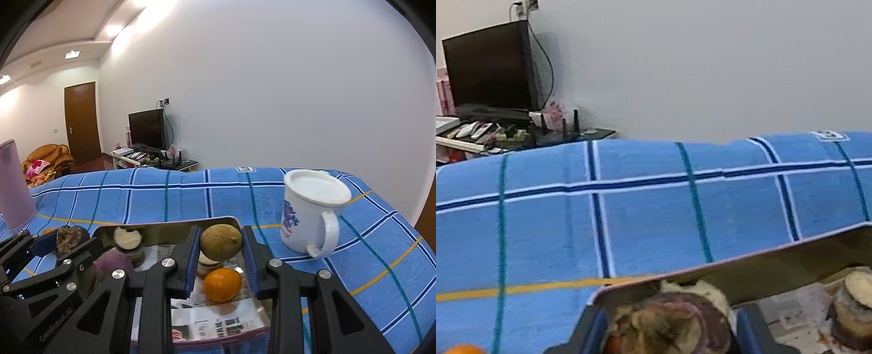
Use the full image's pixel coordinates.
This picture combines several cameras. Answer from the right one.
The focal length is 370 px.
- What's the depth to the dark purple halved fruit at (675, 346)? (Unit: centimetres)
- 9.0 centimetres
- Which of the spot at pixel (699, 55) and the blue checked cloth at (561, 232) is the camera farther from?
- the spot at pixel (699, 55)
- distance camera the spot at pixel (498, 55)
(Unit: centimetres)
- 164.0 centimetres
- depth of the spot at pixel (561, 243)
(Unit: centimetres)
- 26.8 centimetres
